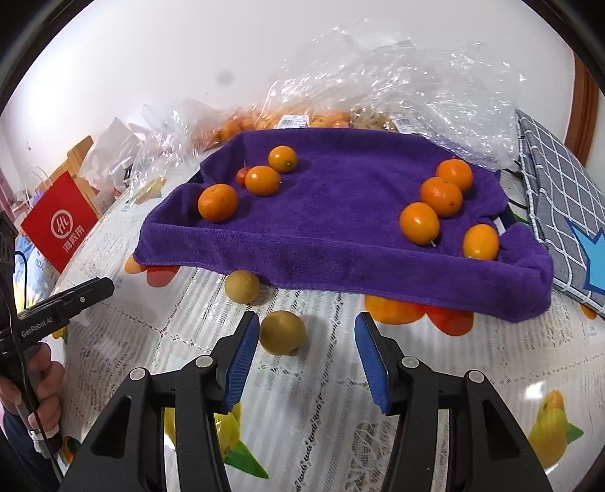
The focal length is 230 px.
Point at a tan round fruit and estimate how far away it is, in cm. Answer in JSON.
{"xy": [282, 328], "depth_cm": 12.5}
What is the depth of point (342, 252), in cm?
13.7
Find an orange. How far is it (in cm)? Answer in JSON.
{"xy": [442, 195], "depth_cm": 17.5}
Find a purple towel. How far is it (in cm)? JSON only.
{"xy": [328, 231], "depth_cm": 19.4}
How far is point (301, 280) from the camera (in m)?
0.161
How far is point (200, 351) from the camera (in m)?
0.140
